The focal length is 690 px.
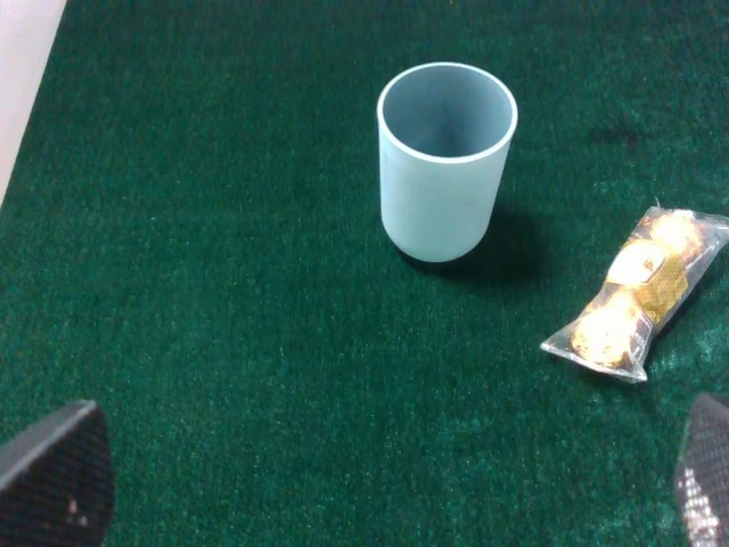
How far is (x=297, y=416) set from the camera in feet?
1.24

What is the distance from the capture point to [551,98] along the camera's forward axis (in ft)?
1.67

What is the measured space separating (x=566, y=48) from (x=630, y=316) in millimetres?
252

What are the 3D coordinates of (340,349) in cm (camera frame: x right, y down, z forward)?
(-1.4, 4.6, 39.9)

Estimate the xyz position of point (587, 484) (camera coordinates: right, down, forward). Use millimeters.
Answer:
(114, 110, 358)

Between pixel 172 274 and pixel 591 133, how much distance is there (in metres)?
0.30

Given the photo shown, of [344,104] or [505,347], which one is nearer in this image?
[505,347]

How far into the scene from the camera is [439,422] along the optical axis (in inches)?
14.79

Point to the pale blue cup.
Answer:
(444, 154)

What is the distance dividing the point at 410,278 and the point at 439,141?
0.277ft

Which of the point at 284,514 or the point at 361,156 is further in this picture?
the point at 361,156

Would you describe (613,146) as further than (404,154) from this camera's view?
Yes

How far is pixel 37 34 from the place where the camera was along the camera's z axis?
549 mm

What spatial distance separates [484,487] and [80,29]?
459 millimetres

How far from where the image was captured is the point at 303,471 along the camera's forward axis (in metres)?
0.36

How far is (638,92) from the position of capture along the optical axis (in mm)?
511

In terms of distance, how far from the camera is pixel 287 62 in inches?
20.92

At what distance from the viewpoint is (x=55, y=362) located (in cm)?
39.5
